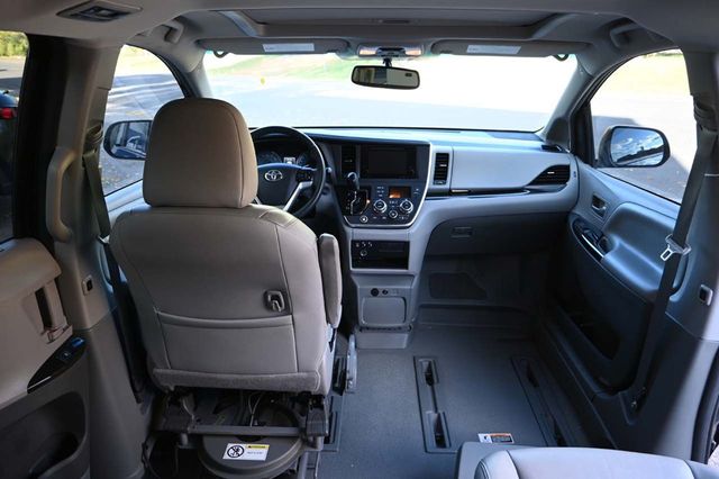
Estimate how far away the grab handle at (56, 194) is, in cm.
112.0
